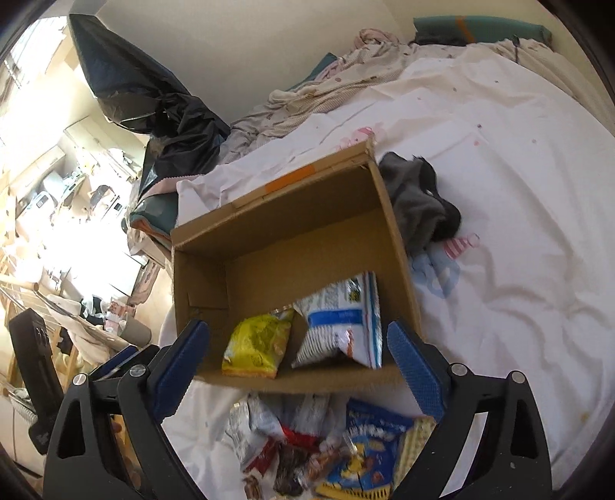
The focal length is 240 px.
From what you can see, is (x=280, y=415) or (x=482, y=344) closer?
(x=482, y=344)

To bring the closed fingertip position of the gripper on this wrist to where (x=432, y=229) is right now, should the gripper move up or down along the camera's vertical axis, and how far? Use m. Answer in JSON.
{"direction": "up", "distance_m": 0.069}

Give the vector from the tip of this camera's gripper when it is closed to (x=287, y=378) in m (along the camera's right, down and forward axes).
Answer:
(-0.012, 0.089, 0.091)

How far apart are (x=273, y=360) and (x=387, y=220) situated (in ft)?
0.607

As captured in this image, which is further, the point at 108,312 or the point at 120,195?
the point at 120,195

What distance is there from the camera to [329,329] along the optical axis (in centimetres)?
21.9

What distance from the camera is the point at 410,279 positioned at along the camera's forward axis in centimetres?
15.8

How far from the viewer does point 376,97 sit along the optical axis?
0.579 m

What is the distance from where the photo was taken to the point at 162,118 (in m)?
0.813

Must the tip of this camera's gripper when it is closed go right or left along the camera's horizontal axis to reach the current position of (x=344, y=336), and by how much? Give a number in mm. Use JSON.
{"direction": "right", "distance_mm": 43}

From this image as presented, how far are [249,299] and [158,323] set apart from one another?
63.88 inches

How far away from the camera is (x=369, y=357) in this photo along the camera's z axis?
0.197 m

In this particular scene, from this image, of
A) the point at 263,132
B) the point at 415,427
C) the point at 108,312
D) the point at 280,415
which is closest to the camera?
the point at 415,427

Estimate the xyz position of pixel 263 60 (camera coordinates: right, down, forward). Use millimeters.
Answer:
(-228, -1280, 1144)

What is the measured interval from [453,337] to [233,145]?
1061 mm

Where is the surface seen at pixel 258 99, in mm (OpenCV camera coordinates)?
(-271, -1061, 1341)

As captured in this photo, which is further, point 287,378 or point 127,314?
point 127,314

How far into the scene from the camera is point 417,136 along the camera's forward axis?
1.235 ft

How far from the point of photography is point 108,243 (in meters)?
2.164

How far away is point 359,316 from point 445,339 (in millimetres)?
98

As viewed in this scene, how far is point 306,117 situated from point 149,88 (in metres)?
0.811

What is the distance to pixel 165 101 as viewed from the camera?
0.756 meters

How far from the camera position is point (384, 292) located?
0.824 feet

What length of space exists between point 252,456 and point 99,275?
275.0cm

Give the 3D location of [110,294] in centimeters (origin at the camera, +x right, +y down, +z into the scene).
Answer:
(-202.9, 41.1, 194.3)

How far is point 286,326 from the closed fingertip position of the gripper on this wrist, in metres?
0.171

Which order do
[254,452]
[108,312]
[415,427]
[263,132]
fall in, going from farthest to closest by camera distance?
[108,312] → [263,132] → [254,452] → [415,427]
